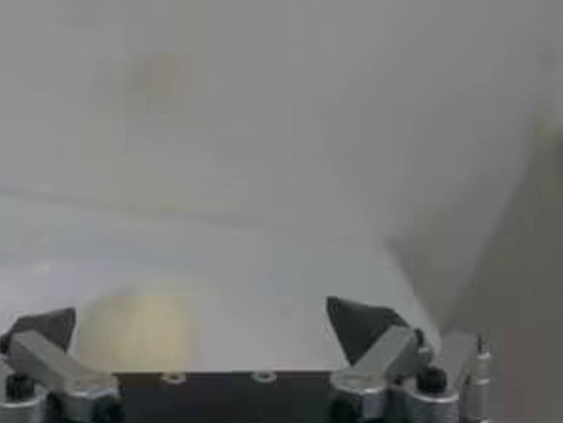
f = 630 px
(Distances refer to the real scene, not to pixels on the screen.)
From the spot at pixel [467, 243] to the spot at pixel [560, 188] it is 3.9 in.
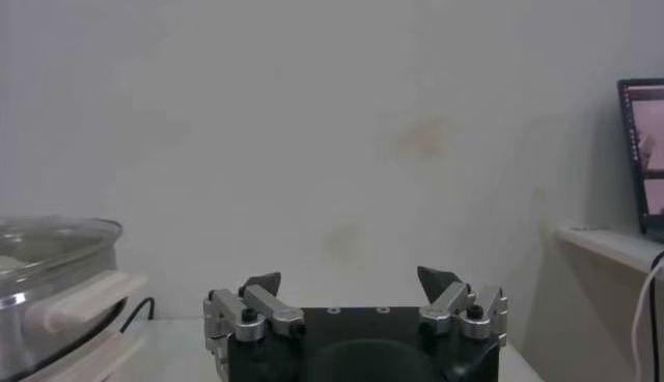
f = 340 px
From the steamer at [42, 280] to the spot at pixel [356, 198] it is 17.2 in.
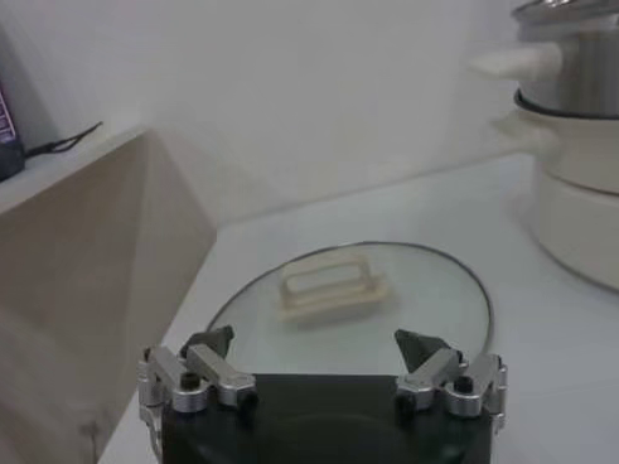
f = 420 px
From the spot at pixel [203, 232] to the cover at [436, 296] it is 18.6 in.
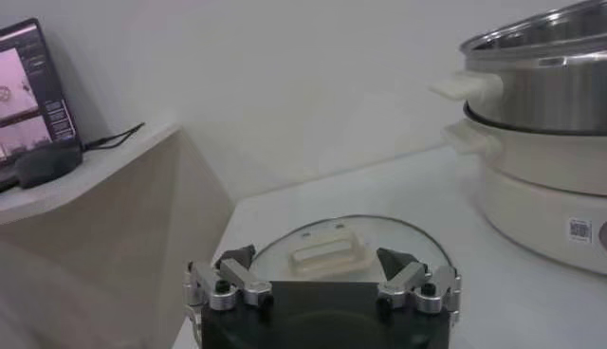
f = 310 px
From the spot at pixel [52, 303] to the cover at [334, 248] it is 37.1 in.
